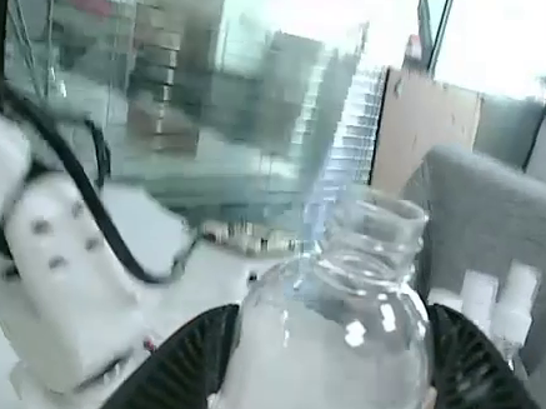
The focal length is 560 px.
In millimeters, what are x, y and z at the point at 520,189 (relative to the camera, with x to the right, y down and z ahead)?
(221, -14, 488)

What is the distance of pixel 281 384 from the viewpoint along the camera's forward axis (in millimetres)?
112

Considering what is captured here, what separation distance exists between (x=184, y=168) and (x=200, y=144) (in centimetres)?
5.7

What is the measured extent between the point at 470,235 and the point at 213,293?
0.839ft

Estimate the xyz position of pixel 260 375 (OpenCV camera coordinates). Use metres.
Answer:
(-0.003, 0.035, 0.113)

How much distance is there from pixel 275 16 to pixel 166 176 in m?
0.37

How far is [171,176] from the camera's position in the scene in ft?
3.40

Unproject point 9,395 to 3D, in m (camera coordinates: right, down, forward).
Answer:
(-0.161, 0.118, 0.359)

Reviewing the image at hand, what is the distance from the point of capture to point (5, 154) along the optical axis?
0.22m

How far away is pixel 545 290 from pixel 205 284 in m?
0.32

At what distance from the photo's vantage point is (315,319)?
111 mm

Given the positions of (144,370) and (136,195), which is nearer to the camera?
(144,370)

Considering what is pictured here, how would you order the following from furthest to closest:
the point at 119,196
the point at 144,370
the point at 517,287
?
the point at 119,196
the point at 517,287
the point at 144,370

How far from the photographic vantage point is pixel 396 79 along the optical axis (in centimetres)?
119.4

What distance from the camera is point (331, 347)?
110 mm

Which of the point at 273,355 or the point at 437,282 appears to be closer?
the point at 273,355

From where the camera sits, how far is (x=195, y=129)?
1061 mm

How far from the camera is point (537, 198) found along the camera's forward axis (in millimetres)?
475

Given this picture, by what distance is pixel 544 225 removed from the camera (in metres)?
0.47

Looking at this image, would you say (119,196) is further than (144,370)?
Yes

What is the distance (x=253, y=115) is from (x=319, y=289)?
1060 millimetres

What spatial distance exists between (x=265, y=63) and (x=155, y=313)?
0.75 meters

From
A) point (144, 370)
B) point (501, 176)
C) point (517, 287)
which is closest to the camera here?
point (144, 370)
